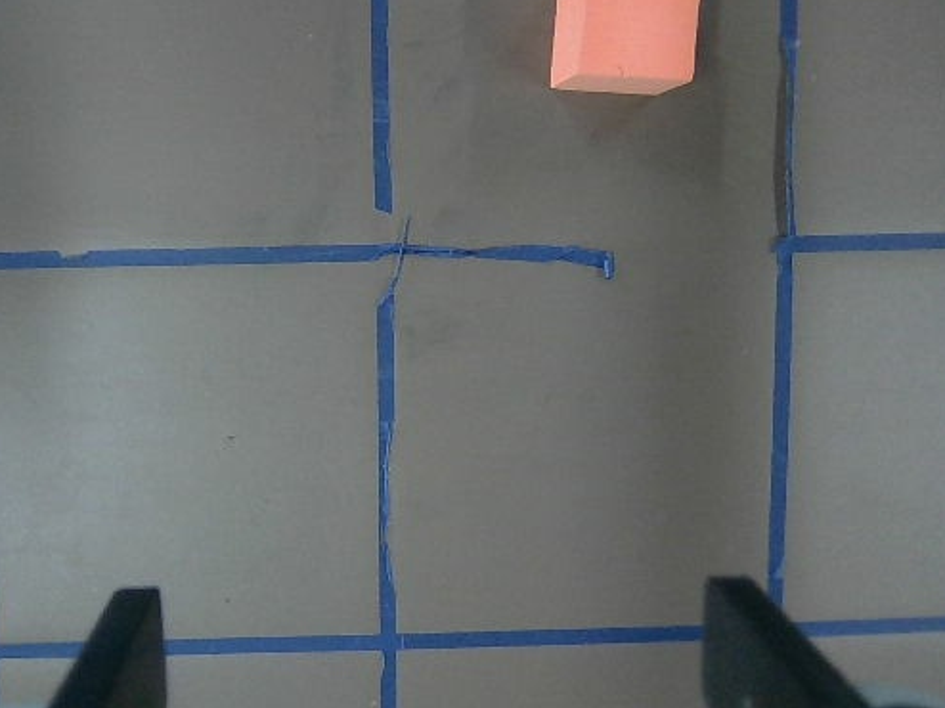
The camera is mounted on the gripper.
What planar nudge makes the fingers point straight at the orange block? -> right: 121mm; up: 165mm
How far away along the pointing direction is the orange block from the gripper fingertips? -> 310mm
